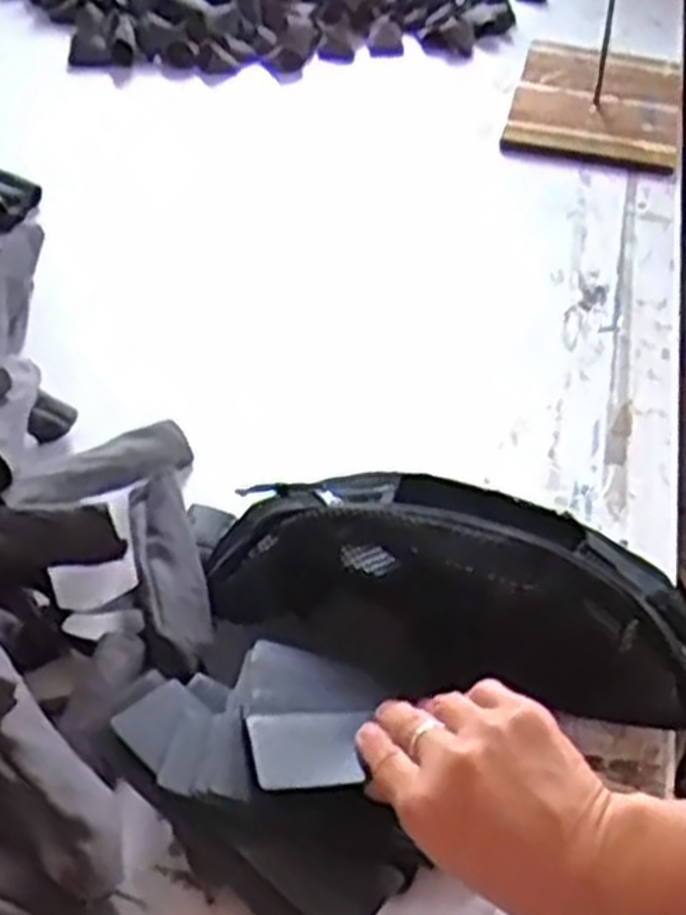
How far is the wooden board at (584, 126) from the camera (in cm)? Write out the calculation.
Opposite edges: (513, 94), (681, 121)
Physical size ~ 18.6 cm
Size in the image = sqrt((681 - 513)**2 + (121 - 94)**2) = 170 px
Focal length ~ 1070 px
Depth = focal length * physical size / size in the image = 1070 * 18.6 / 170 = 117.1 cm
